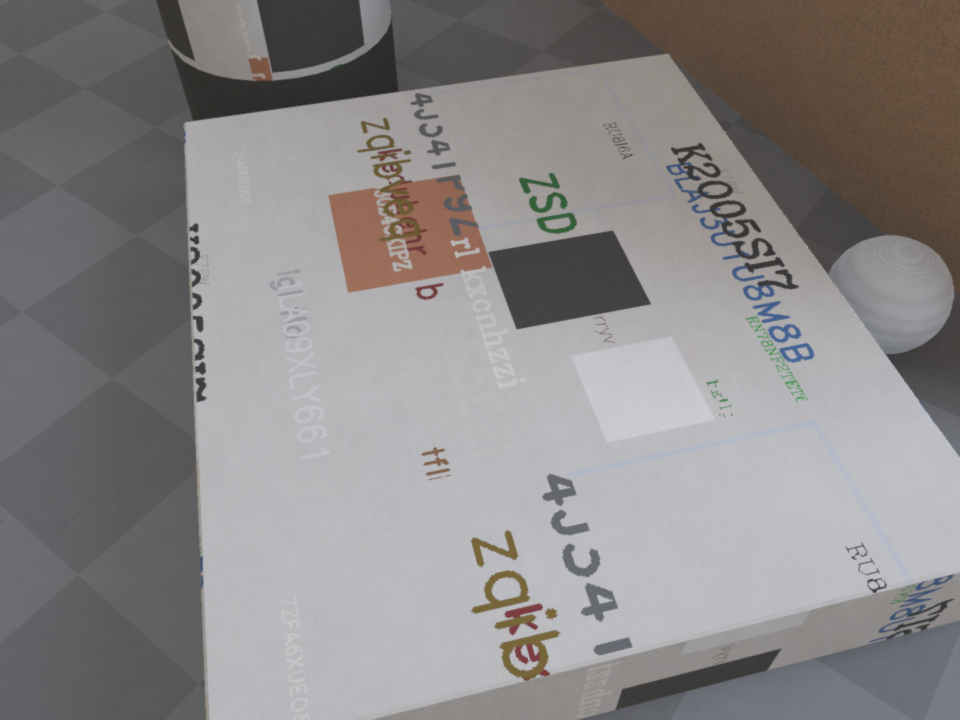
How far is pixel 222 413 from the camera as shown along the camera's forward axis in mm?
221

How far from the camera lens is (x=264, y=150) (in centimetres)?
29.2

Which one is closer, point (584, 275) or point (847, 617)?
point (847, 617)

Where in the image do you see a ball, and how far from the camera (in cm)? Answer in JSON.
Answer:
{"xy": [895, 290], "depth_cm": 25.4}

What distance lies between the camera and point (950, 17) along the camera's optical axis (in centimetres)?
26.4

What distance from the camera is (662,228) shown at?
0.265 meters

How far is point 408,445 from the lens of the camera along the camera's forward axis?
214 mm

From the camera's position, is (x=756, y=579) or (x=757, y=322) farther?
(x=757, y=322)

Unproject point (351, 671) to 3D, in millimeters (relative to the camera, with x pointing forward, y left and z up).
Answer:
(178, 27, -64)

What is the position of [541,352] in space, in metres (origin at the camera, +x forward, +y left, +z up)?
(0.233, -0.017, 0.002)

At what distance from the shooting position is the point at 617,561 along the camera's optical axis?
193mm

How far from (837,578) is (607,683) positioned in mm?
56

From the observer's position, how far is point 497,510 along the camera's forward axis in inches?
7.95

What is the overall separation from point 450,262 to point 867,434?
12.3cm

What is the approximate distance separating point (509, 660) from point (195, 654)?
88 mm

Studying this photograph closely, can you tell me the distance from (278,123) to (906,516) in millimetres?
231

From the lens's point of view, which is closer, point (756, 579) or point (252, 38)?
point (756, 579)

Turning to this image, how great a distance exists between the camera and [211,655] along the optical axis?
0.180 metres
